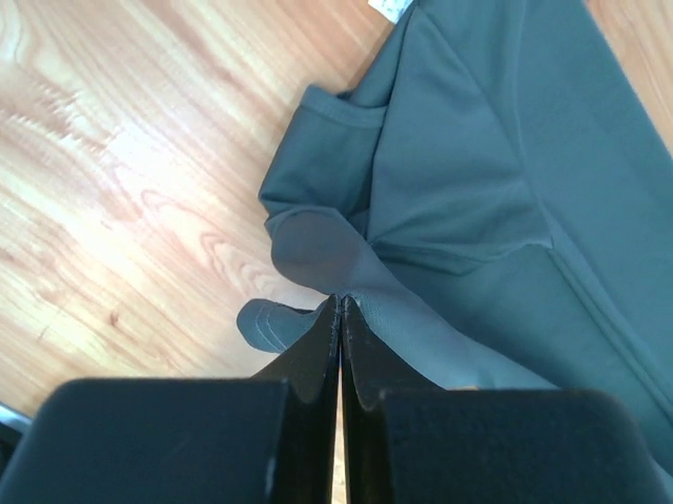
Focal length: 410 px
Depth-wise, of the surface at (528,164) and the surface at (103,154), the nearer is the surface at (103,154).
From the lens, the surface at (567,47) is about 0.27 m away.
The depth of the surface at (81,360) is 0.26 m.
